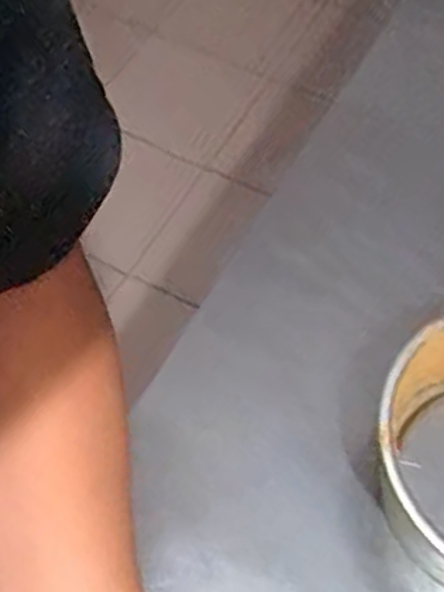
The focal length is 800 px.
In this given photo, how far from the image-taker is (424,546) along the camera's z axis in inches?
17.45

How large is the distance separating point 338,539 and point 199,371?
0.133 m

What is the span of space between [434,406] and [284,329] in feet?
0.352

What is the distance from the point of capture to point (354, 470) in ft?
1.562

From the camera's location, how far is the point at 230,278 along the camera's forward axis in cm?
52.3

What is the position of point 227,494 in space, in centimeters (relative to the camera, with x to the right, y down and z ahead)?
(0.4, 11.7, 46.7)

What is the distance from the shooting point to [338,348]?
512mm

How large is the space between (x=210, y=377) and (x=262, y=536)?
0.105 meters

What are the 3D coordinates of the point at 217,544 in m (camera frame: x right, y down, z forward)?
(-0.002, 0.142, 0.450)

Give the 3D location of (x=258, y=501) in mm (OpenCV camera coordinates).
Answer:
(22, 121, 467)

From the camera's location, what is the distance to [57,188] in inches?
12.81

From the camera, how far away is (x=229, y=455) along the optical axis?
48.2cm

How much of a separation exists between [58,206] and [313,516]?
0.801ft

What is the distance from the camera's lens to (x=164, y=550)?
443mm

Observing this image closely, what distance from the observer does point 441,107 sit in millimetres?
762

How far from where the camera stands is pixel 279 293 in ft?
1.723

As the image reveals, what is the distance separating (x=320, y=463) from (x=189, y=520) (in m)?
0.087
